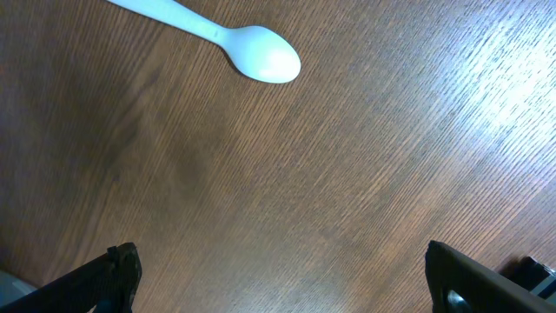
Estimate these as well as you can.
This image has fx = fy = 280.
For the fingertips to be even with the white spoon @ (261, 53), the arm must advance 12.9 centimeters.
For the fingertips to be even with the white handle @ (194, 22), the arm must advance 14.3 centimeters.
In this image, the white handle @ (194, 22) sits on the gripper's left.
